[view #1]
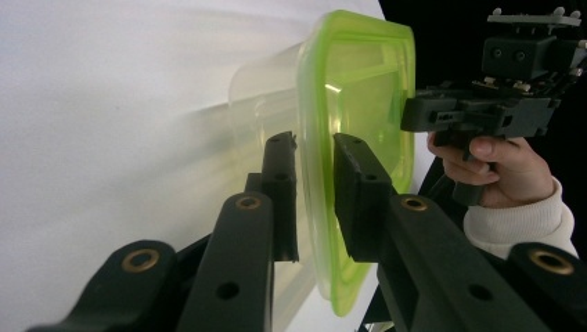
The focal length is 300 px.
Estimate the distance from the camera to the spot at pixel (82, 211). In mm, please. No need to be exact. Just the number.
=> 94
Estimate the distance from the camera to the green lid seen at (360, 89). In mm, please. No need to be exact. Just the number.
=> 183
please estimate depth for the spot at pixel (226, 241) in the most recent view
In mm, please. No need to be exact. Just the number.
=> 61
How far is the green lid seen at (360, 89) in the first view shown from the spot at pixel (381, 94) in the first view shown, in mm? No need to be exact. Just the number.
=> 22
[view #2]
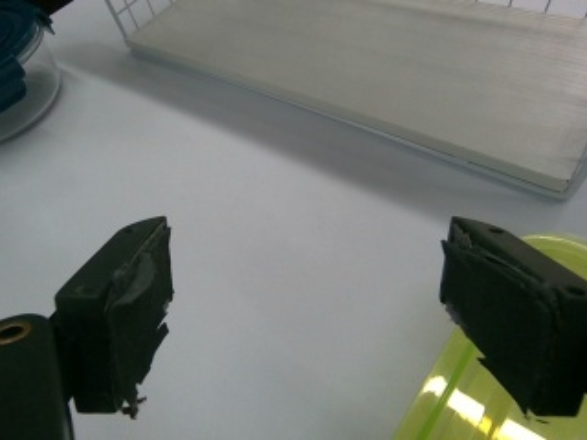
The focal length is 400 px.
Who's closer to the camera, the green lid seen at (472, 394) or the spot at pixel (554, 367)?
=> spot at pixel (554, 367)
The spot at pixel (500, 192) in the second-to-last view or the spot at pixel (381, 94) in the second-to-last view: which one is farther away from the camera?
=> spot at pixel (500, 192) in the second-to-last view
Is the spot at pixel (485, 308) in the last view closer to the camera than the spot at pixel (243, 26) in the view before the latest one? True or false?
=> true
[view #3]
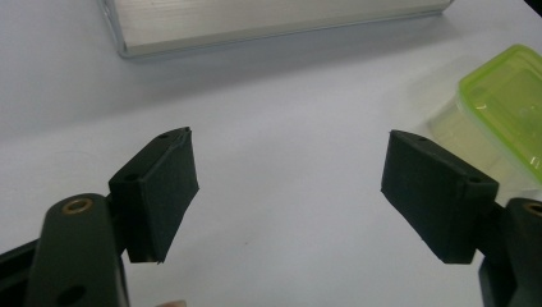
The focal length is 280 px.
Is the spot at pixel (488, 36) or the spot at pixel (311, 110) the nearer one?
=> spot at pixel (311, 110)
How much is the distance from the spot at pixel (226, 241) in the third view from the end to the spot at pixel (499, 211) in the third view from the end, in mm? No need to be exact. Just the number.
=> 318
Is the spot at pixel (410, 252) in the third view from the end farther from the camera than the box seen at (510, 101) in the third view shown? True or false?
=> false
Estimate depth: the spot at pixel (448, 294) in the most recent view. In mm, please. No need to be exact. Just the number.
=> 192
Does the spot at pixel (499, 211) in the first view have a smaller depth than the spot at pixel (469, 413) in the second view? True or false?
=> false
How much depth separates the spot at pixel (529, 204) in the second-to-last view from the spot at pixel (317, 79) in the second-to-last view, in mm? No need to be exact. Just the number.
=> 69
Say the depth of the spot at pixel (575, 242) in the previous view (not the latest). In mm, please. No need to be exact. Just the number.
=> 205
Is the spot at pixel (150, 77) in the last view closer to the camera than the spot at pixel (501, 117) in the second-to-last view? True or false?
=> true
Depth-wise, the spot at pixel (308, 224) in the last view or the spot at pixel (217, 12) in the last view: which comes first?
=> spot at pixel (308, 224) in the last view
